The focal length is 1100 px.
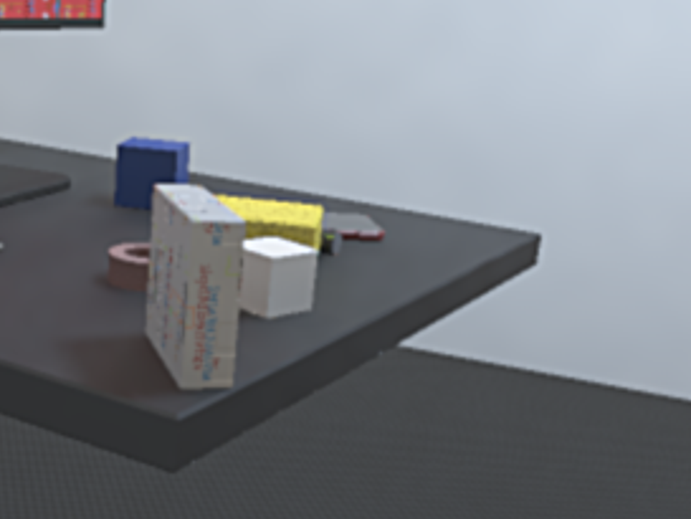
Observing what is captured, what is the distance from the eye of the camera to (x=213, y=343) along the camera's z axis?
52.6 centimetres

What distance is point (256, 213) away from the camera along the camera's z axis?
77.4cm

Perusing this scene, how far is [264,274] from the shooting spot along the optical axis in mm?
655

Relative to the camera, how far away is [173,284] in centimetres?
54.2

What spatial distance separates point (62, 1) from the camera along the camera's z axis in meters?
1.074

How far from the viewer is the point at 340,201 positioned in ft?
3.472

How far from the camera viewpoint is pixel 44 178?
3.197ft
